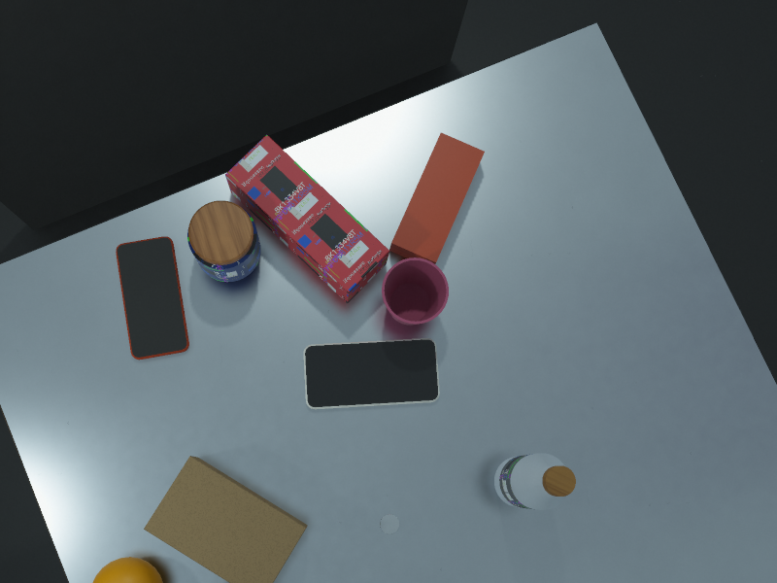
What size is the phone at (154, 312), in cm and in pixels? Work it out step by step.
Real size ≈ 14.1 cm
Endpoints: (143, 240), (161, 354)
Size in the image = sqrt((161 - 143)^2 + (354 - 240)^2) = 115 px
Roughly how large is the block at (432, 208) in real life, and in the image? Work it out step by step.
Real size ≈ 15.5 cm
Endpoints: (411, 257), (462, 142)
Size in the image = sqrt((462 - 411)^2 + (257 - 142)^2) = 126 px
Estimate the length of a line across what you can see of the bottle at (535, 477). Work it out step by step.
Real size ≈ 5.6 cm
Endpoints: (535, 454), (535, 508)
Size in the image = 508 - 454 = 54 px
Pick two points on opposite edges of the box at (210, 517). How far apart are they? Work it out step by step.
Real size ≈ 14.9 cm
Endpoints: (168, 492), (284, 563)
Size in the image = sqrt((284 - 168)^2 + (563 - 492)^2) = 136 px
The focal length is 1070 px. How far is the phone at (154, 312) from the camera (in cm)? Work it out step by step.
Depth = focal length * real size / size in the image = 1070 * 14.1 / 115 = 131.2 cm
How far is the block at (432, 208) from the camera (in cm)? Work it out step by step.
Depth = focal length * real size / size in the image = 1070 * 15.5 / 126 = 131.6 cm
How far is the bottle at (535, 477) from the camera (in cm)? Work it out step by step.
Depth = focal length * real size / size in the image = 1070 * 5.6 / 54 = 111.0 cm
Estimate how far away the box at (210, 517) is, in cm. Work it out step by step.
Depth = focal length * real size / size in the image = 1070 * 14.9 / 136 = 117.2 cm
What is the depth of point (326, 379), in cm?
128.0
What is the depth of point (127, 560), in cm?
118.9
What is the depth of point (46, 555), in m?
1.971
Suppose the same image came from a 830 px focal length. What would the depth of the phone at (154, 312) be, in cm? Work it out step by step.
Depth = focal length * real size / size in the image = 830 * 14.1 / 115 = 101.8 cm
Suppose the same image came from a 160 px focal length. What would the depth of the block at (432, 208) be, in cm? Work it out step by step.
Depth = focal length * real size / size in the image = 160 * 15.5 / 126 = 19.7 cm
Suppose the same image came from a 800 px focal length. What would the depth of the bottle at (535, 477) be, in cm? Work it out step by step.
Depth = focal length * real size / size in the image = 800 * 5.6 / 54 = 83.0 cm
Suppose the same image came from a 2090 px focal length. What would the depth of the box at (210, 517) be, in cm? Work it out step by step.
Depth = focal length * real size / size in the image = 2090 * 14.9 / 136 = 229.0 cm
